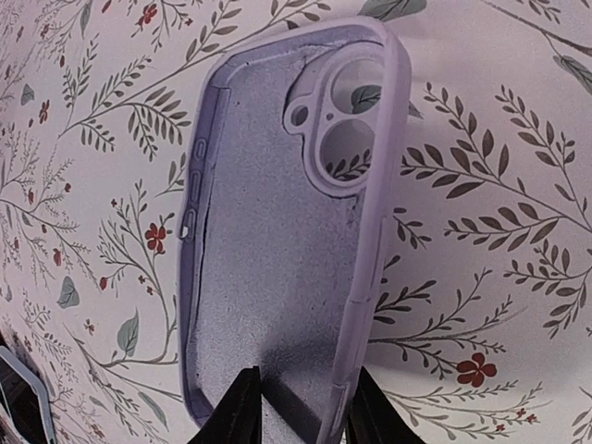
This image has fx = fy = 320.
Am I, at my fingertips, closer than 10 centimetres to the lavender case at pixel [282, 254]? yes
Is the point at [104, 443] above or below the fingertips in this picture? below
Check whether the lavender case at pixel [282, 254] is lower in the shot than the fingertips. no
